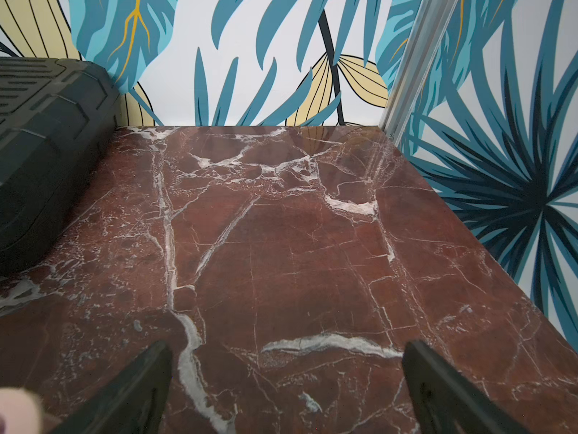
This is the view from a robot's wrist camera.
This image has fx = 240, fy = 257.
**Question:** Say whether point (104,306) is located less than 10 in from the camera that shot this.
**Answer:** yes

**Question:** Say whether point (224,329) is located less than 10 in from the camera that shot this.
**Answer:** yes

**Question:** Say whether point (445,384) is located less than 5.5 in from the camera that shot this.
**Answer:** yes

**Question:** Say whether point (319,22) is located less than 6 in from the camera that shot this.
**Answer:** no

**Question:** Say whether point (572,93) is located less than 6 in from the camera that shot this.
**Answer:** no

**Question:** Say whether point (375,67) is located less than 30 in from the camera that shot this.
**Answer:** yes

